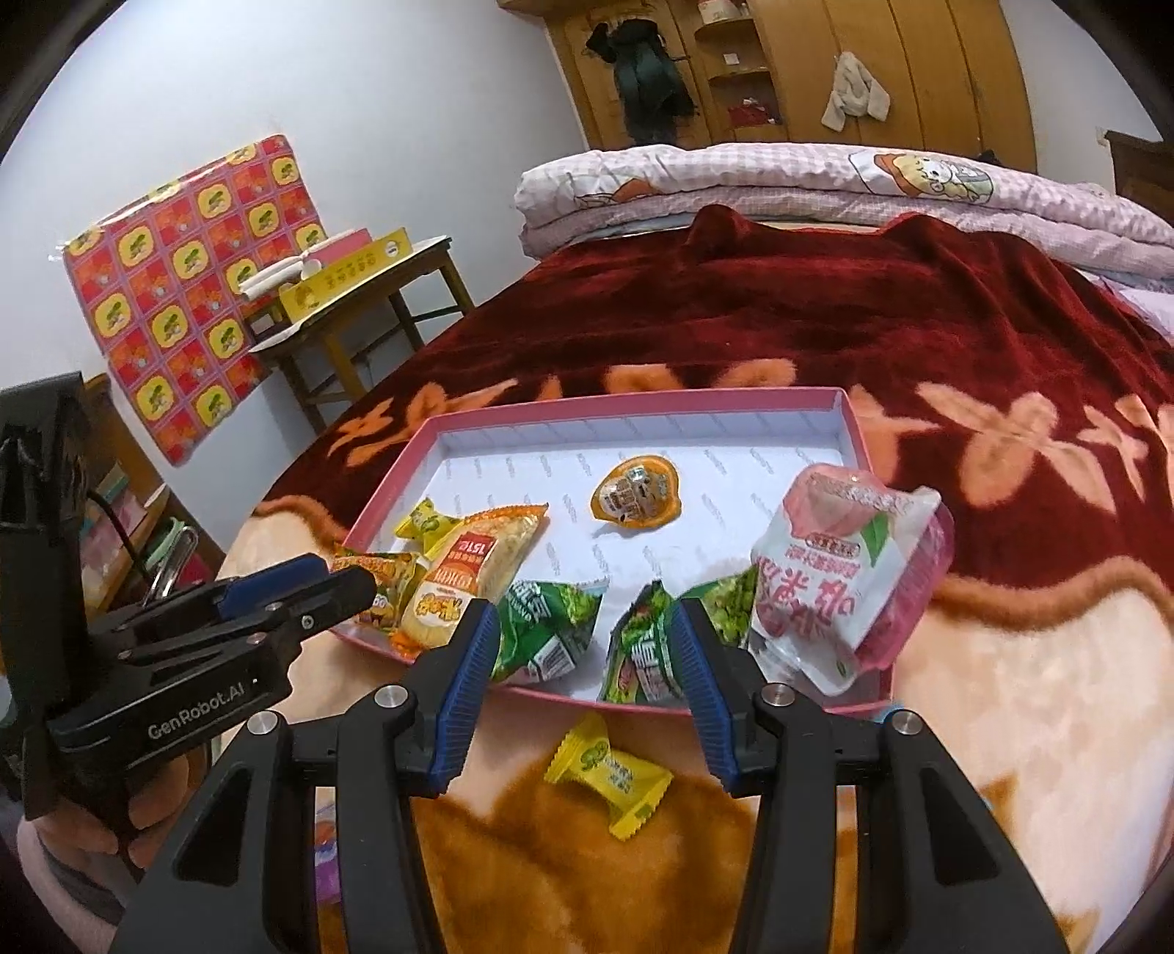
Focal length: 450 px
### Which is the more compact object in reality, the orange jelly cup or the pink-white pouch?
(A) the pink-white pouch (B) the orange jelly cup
B

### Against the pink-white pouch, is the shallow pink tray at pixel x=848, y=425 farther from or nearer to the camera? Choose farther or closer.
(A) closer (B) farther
B

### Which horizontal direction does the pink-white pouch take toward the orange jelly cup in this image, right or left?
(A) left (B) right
A

